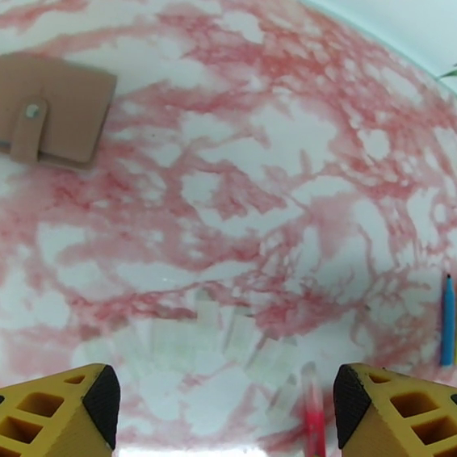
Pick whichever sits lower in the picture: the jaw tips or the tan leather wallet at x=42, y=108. The jaw tips.
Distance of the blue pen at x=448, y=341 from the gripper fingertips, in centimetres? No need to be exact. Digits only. 38
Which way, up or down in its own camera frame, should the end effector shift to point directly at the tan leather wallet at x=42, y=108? up
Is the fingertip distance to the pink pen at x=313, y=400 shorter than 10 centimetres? No.
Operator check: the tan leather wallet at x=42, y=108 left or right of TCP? left
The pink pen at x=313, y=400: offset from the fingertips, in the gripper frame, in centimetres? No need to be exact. right 7 / down 18 / forward 10
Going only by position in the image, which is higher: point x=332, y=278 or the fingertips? Point x=332, y=278.
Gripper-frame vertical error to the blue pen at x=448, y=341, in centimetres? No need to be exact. down 21
